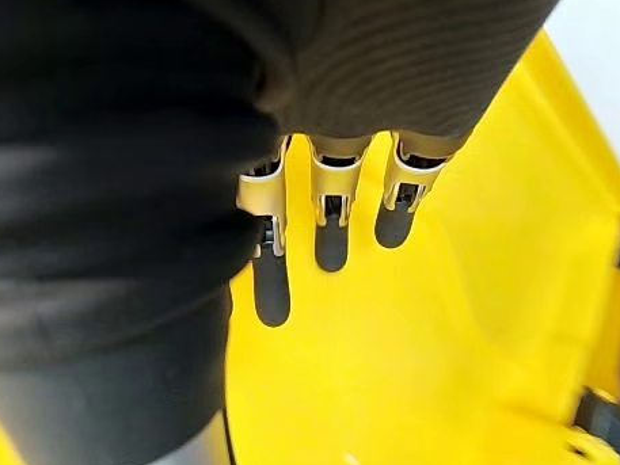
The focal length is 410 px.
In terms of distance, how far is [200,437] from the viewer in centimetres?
6.2

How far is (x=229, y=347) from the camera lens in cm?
19.1

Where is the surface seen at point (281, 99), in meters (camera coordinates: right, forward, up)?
(-0.004, 0.067, 0.021)

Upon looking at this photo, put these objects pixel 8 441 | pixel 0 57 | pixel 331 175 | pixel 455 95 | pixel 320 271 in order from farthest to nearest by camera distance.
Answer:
pixel 320 271 → pixel 331 175 → pixel 455 95 → pixel 8 441 → pixel 0 57

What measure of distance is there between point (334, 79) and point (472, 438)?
0.804ft

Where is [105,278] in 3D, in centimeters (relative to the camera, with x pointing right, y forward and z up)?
(-2.5, 4.9, -0.6)

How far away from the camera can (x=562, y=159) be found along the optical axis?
0.838 feet

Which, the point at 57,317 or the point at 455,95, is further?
the point at 455,95

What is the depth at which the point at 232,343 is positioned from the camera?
19.1 cm

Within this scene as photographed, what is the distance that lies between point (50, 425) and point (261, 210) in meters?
0.093

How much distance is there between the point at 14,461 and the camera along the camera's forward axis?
0.528 feet

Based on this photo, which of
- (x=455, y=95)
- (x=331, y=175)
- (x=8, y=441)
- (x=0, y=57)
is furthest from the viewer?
(x=331, y=175)

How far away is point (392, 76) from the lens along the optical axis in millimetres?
71

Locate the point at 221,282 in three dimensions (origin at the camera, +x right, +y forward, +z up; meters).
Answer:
(-0.013, 0.060, -0.008)

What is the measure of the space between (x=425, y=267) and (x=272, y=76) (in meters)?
0.179

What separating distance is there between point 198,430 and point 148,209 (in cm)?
3.6

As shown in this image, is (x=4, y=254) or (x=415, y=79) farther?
(x=415, y=79)

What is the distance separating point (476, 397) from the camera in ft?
0.786

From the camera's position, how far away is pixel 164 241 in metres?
0.053

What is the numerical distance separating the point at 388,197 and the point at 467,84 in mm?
72

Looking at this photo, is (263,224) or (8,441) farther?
(263,224)

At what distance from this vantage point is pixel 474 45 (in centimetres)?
6.6

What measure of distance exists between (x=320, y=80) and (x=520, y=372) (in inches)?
9.60
